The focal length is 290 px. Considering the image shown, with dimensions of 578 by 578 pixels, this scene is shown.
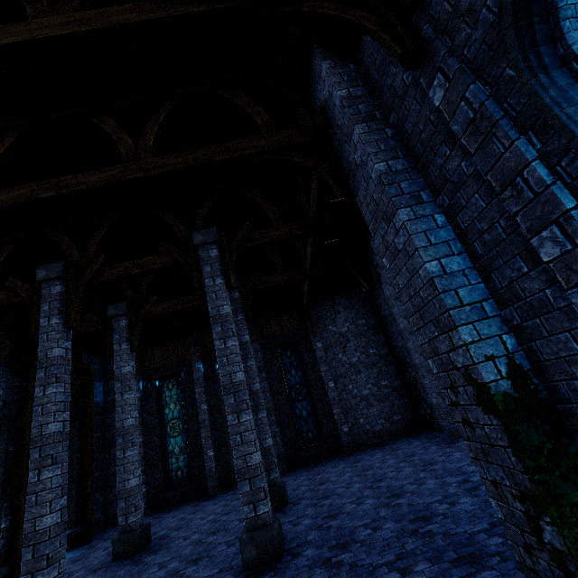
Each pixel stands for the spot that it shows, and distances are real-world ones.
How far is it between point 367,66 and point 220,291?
17.4 ft

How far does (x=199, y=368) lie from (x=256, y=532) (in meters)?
9.65

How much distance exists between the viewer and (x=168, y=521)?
392 inches

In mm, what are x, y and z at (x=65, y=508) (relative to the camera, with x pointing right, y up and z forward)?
(-4477, -4387, 5789)

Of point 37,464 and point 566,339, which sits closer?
point 566,339

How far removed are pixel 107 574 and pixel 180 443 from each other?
21.6 feet

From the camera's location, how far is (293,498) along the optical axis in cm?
841

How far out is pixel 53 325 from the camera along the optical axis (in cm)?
689

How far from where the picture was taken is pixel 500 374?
280 centimetres

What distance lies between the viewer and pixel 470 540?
4.11 metres

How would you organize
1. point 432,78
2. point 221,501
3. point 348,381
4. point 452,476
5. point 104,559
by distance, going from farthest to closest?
1. point 348,381
2. point 221,501
3. point 104,559
4. point 452,476
5. point 432,78

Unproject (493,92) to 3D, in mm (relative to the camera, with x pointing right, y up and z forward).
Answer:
(1771, 1701, 2502)

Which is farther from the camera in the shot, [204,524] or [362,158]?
[204,524]

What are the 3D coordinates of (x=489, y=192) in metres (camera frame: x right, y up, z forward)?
(1.94, 0.93, 2.79)

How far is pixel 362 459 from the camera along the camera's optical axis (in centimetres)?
1085

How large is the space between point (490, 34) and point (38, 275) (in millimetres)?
9574

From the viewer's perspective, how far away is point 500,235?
2795 mm

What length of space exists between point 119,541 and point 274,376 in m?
7.87

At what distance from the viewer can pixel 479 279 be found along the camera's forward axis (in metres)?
3.19

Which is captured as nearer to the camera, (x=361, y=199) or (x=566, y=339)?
(x=566, y=339)

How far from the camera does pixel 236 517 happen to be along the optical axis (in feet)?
26.9

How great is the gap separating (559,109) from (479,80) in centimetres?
109

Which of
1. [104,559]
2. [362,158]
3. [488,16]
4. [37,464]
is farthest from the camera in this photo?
[104,559]
